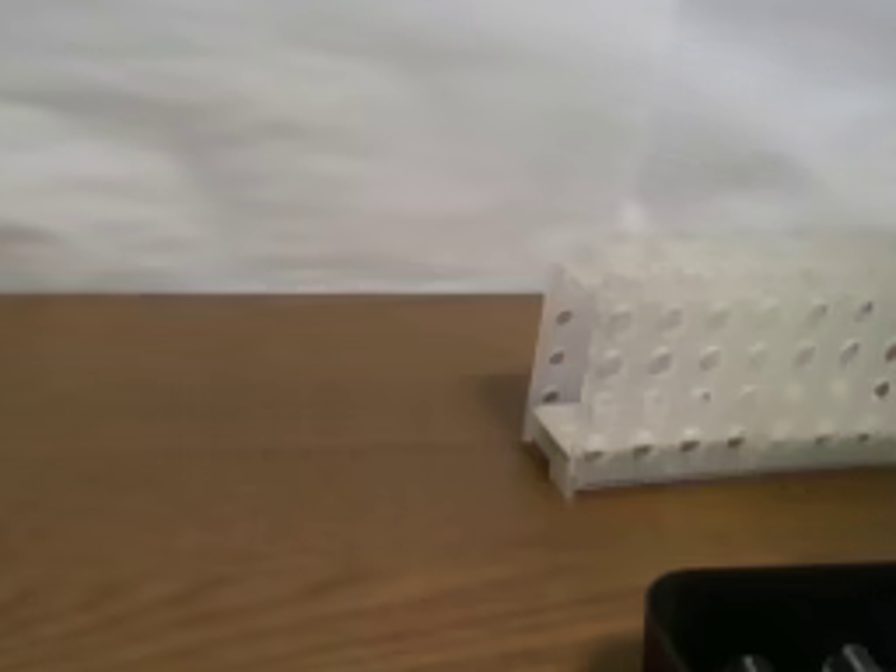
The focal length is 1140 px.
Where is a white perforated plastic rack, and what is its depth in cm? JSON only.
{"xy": [740, 358], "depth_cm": 47.2}
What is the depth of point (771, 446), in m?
0.498
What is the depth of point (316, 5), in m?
0.568
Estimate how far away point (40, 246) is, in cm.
61.2
